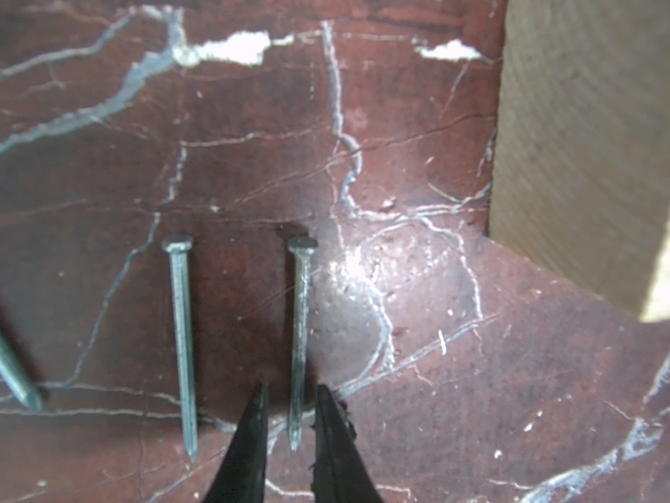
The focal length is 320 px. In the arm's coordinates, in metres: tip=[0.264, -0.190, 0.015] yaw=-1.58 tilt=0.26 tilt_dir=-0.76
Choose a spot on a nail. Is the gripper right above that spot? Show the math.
Nail: at (300, 320)
Going straight down, the gripper lands at: (289, 398)
Offset right in the picture: about 0.004 m
Offset up in the picture: about 0.024 m
Picture right, in the arm's axes = (cos(yaw), sin(yaw)) = (cos(-1.58), sin(-1.58)) = (-0.009, -1.000)
Picture up, in the arm's axes = (-sin(yaw), cos(yaw)) = (1.000, -0.009)
Move = offset right * picture right + offset up * picture up = 0.004 * (-0.009, -1.000) + 0.024 * (1.000, -0.009) = (0.024, -0.004) m
Goal = tip + move = (0.264, -0.190) + (0.024, -0.004) = (0.288, -0.194) m
Length of the move = sqrt(0.024^2 + (-0.004)^2) = 0.024 m
Lined up (within 0.02 m)? 0.024 >= 0.02, so no
